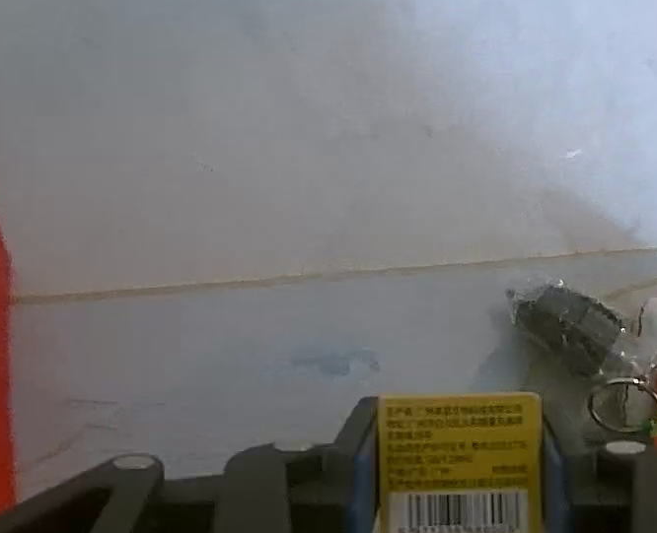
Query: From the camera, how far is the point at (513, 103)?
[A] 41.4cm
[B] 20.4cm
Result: A
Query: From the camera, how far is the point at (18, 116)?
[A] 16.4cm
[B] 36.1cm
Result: B
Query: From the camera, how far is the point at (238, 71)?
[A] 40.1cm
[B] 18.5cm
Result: A
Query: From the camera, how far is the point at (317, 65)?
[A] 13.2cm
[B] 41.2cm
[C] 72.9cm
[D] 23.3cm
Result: B
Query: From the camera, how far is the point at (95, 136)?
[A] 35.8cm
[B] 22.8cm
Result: A
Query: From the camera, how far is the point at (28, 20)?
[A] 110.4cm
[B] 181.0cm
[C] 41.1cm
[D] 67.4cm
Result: C
